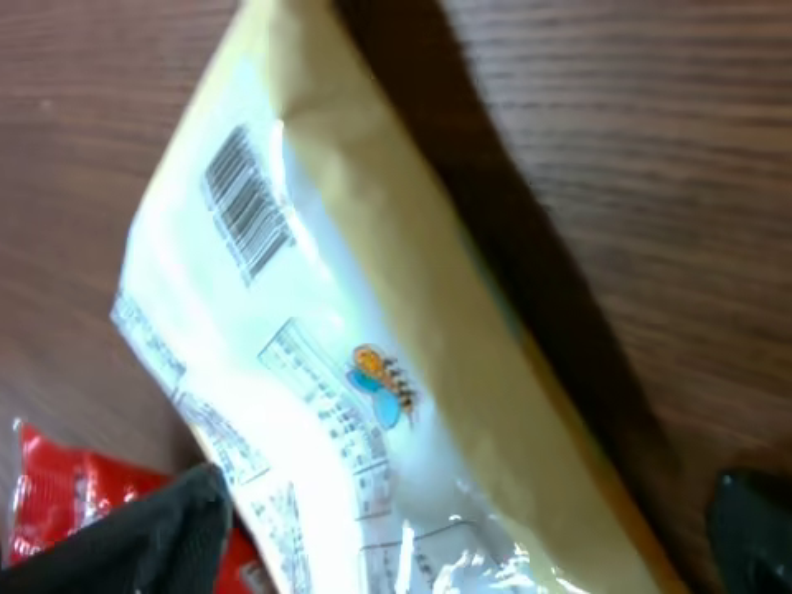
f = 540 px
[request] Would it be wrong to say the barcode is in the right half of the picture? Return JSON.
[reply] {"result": "yes"}
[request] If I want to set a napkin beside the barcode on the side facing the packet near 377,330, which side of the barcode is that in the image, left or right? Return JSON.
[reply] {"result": "right"}
